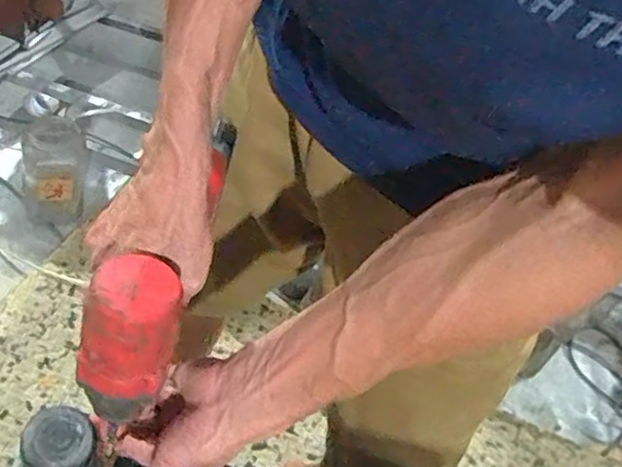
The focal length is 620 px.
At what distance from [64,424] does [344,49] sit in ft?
1.019

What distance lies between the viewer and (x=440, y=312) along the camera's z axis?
34.9 cm

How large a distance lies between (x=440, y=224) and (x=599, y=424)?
1.238 meters

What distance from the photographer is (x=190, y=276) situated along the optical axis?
0.420 metres

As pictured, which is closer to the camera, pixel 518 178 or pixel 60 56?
pixel 518 178

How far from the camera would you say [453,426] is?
0.544 metres

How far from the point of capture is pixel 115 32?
207.7 centimetres

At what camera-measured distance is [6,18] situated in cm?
137.5

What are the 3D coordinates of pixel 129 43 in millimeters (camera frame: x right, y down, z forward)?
(-644, -671, 2104)

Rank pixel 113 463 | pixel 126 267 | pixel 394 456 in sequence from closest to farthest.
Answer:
pixel 126 267, pixel 113 463, pixel 394 456

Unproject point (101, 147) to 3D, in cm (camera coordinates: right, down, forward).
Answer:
(-57.8, -23.6, 163.4)

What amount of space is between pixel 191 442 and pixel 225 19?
0.923ft

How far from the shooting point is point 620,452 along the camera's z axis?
1.370 meters

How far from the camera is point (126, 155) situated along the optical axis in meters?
1.698

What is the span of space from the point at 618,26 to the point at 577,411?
4.634 ft

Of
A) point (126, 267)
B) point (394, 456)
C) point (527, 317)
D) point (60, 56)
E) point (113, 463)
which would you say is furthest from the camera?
point (60, 56)

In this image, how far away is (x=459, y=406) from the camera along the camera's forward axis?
53.8cm

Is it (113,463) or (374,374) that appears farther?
(113,463)

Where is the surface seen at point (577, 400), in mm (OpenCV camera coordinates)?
(555, 354, 1460)

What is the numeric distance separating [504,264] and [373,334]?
0.085 meters

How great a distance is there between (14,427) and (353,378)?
92.3 centimetres

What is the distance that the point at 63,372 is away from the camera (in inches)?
46.42

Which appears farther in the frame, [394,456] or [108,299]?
[394,456]
